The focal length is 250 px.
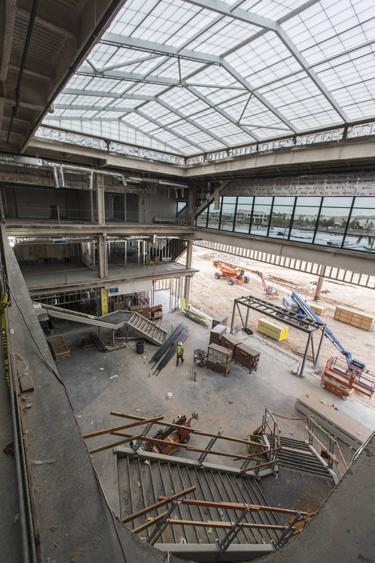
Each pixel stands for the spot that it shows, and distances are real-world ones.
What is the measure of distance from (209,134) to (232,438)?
43.6ft

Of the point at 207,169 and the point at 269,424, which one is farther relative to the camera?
the point at 207,169

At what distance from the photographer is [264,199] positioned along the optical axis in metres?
14.6

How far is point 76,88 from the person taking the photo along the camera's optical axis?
9305 mm

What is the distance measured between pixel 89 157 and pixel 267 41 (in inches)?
395

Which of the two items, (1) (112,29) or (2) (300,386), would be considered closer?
(1) (112,29)

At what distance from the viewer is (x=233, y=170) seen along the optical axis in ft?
44.5

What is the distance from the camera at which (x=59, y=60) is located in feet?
15.0

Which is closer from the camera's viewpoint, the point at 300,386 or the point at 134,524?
the point at 134,524

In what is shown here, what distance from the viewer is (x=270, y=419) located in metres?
9.55

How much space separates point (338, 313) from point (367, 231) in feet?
43.4

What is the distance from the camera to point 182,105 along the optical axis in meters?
11.0

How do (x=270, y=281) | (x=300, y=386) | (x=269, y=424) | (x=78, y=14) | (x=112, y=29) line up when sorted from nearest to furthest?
(x=78, y=14), (x=112, y=29), (x=269, y=424), (x=300, y=386), (x=270, y=281)

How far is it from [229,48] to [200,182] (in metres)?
11.3

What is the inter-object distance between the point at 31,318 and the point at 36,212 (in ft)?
60.0

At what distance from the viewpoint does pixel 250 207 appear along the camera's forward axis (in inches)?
603

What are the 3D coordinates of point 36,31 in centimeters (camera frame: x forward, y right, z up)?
(398, -238, 395)

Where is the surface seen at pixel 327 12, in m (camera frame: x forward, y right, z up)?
(5.95, 3.30, 6.37)

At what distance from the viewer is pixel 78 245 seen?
1883cm

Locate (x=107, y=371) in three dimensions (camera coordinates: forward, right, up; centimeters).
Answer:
(1162, -370, -415)

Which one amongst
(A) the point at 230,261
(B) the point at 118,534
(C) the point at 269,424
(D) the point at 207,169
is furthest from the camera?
(A) the point at 230,261

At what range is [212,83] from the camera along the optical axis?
9398 mm

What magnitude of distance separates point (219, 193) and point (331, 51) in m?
10.9
